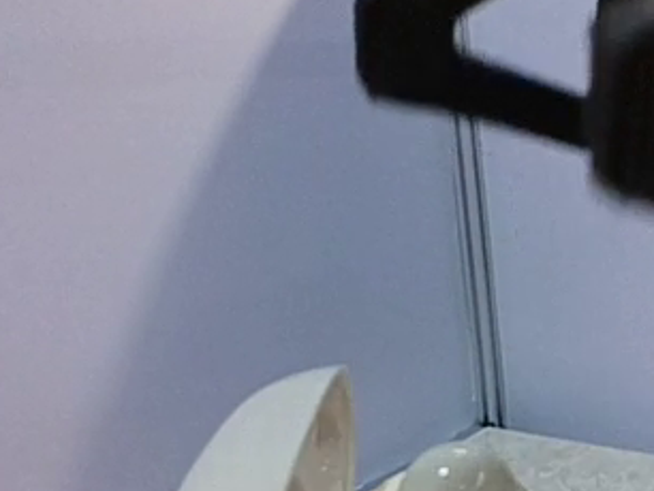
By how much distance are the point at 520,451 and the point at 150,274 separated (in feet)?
1.608

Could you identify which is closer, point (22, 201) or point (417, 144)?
point (22, 201)

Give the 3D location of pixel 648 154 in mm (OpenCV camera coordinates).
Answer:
(28, -8, 60)

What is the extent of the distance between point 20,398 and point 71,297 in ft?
0.324

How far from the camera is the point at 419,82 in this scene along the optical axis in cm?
10.1

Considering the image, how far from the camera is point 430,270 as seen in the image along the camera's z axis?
94.8 cm

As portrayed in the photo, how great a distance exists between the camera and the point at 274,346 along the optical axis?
2.531ft

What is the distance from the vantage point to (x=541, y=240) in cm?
92.2

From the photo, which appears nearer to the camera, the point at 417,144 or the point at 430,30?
the point at 430,30

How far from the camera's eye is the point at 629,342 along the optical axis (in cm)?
84.2

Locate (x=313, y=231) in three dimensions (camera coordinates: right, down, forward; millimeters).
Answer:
(-15, -15, 813)

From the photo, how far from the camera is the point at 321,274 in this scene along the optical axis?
32.26 inches

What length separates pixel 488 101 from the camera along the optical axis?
105 millimetres

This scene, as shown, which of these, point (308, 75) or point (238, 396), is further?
point (308, 75)

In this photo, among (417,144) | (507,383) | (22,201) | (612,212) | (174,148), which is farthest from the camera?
(507,383)

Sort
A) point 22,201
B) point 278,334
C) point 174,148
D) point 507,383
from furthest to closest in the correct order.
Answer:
point 507,383
point 278,334
point 174,148
point 22,201

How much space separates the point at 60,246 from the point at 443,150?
0.543m

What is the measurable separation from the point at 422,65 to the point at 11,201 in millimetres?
565

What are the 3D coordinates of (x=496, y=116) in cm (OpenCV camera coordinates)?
(2.5, -2.0, 10.7)

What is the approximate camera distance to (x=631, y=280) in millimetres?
830

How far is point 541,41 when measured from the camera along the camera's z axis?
88.1 cm

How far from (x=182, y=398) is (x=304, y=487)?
2.102ft

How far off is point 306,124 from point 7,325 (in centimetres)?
39.1
